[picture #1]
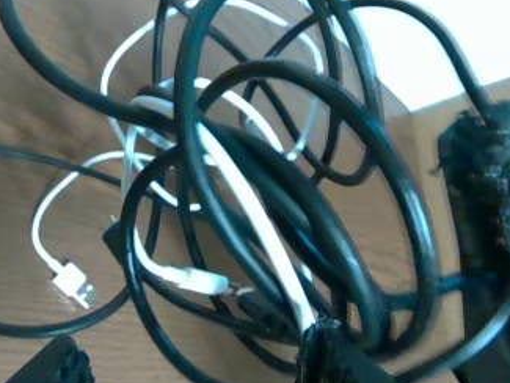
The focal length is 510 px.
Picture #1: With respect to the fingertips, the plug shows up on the left side of the frame.
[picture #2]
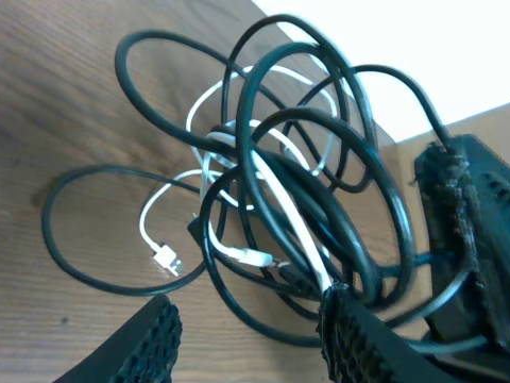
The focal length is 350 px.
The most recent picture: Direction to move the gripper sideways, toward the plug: left.
